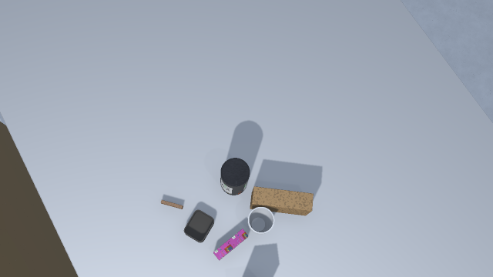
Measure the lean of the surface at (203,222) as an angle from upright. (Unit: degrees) 90
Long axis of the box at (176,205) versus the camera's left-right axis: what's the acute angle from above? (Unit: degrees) 15
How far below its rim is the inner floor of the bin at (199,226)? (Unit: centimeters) 2.5
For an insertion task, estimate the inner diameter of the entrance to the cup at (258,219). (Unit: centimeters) 5.5
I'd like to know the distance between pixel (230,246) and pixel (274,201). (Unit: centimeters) 14.7
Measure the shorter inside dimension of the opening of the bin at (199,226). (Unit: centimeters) 4.9
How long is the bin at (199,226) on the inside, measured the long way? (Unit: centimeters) 6.1
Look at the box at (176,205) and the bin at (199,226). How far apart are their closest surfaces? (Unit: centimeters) 3.1
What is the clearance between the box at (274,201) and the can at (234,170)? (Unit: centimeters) 1.8
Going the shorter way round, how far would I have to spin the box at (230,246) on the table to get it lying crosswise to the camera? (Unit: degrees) 39
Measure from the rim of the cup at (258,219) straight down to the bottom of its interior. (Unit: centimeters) 8.3
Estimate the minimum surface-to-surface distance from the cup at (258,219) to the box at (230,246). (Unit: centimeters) 1.3
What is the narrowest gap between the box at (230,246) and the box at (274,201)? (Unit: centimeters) 5.4
